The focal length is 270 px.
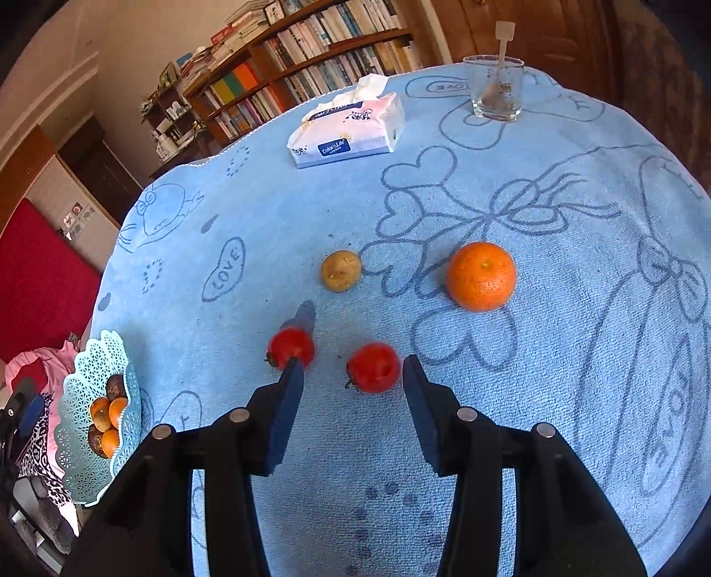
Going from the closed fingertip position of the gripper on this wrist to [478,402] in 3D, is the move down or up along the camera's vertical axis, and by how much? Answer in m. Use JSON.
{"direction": "down", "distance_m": 0.019}

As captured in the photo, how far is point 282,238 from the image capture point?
252 millimetres

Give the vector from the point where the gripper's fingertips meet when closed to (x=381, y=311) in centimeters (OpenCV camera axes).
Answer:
(1.7, -2.5, 4.3)

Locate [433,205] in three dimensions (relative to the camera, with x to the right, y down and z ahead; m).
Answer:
(0.063, -0.069, 0.201)

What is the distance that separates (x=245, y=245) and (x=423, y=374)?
23.8 centimetres

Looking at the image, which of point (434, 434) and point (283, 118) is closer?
point (434, 434)

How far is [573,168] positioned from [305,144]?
0.28 m

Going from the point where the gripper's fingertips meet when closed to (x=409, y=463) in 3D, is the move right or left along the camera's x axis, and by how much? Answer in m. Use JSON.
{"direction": "right", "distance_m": 0.028}

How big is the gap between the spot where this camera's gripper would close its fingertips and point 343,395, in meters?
0.03

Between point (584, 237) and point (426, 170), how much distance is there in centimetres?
14.8

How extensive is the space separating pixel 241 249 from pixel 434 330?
0.21 meters

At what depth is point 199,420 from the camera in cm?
17.8

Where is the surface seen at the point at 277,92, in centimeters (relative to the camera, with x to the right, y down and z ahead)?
(-41.9, -110.4, 116.8)

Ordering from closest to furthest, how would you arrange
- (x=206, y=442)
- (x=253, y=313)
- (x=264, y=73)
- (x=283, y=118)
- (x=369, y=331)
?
(x=206, y=442) < (x=369, y=331) < (x=253, y=313) < (x=283, y=118) < (x=264, y=73)

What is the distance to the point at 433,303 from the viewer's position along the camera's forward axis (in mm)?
160

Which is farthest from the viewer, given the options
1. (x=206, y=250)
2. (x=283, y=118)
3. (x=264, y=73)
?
(x=264, y=73)

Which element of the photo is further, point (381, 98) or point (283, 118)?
point (283, 118)

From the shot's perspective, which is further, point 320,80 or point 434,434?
point 320,80

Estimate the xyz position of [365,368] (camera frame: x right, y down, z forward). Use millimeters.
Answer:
(6, 38, 135)

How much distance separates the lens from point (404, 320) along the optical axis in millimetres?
162

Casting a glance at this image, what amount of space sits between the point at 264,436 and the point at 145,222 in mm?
500

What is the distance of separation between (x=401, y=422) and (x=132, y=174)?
19.169ft

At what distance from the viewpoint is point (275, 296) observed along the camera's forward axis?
8.49 inches

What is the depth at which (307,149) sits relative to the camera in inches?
11.16

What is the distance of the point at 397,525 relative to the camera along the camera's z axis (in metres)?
0.10

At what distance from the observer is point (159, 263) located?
34.6 cm

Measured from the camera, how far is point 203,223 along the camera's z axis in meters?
0.35
